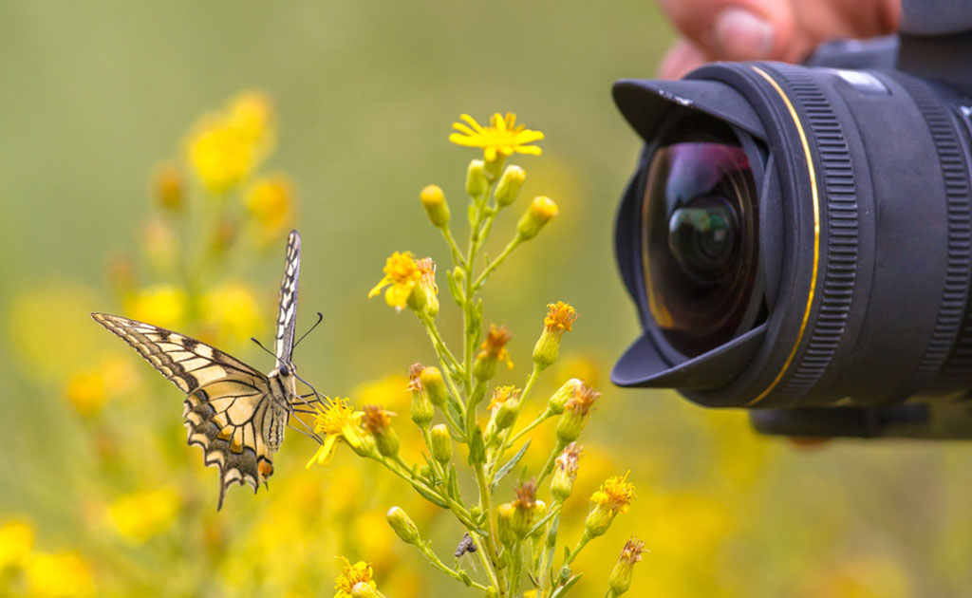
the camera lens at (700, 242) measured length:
4.7cm
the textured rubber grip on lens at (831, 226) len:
6.3cm
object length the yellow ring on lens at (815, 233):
6.3cm
